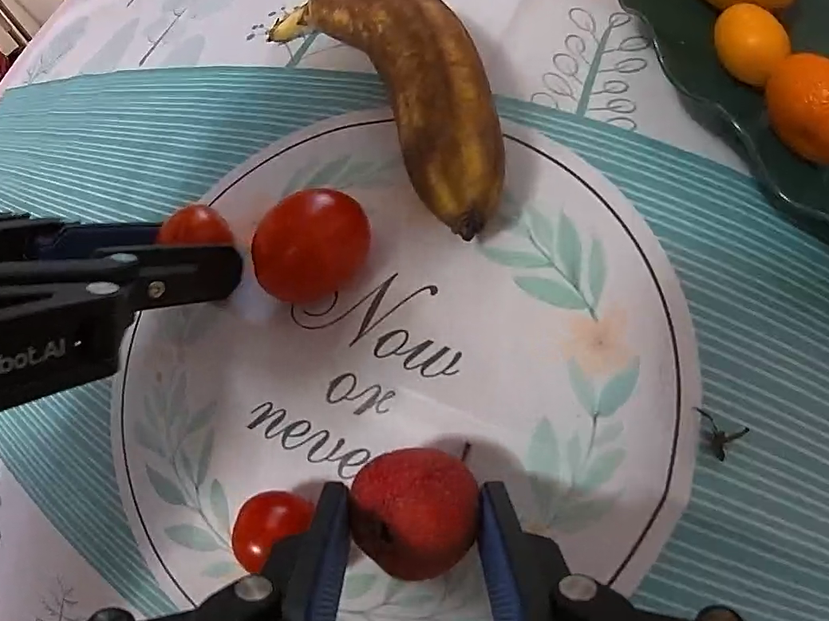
Query: is the red tomato at pixel (311,242) thinner than 0.6 in across
Write 1 for yes and 0 for no.
Result: 0
Query: Estimate the distance that separates the red tomato at pixel (311,242) and the brown banana at pixel (417,45). (in inches)
Result: The distance is about 2.9 in.
Query: What's the depth to the brown banana at pixel (417,45)? (in inches)
Result: Roughly 5.1 in from the viewpoint.
Query: Looking at this photo, what's the depth of the red tomato at pixel (311,242)? (in inches)
Result: 5.2 in or so.
